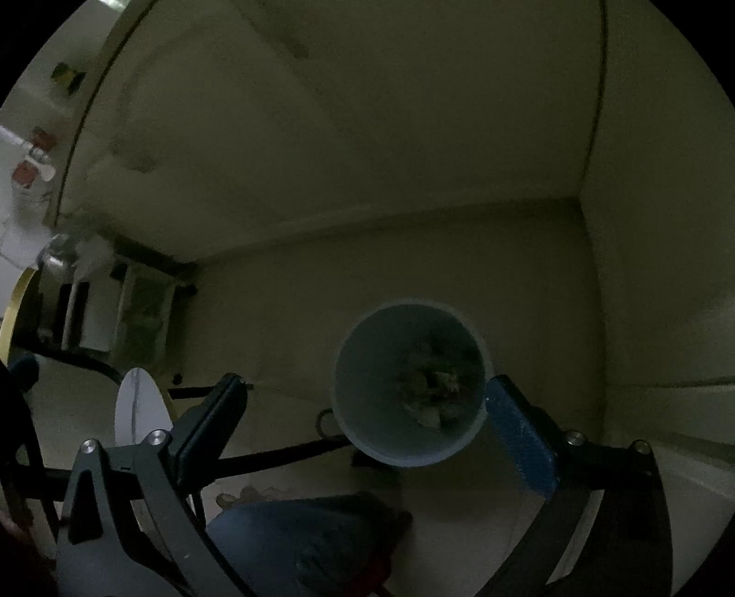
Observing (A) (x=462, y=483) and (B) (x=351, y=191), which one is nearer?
(A) (x=462, y=483)

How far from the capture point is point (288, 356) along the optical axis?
2.182 feet

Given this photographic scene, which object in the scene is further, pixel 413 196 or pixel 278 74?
pixel 413 196

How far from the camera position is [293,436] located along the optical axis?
600 mm

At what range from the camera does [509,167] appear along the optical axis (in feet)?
1.444

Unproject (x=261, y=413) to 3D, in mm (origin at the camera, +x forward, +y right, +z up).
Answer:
(656, -272, -297)

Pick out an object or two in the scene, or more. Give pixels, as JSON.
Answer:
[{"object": "dark cable", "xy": [274, 455]}]

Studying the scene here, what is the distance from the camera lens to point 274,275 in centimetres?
75.0

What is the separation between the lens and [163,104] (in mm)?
293

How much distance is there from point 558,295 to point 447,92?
41.0 cm

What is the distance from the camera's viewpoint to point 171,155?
0.418 m

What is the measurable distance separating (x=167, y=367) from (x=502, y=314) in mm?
1185

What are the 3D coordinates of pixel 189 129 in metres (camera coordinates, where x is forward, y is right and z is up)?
(0.362, -0.314, 0.299)

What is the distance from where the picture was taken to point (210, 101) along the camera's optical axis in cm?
31.4

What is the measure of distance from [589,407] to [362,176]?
62.5cm

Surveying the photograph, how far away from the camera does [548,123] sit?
0.321 m

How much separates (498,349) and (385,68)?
501 mm

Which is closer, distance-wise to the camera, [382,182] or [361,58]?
[361,58]
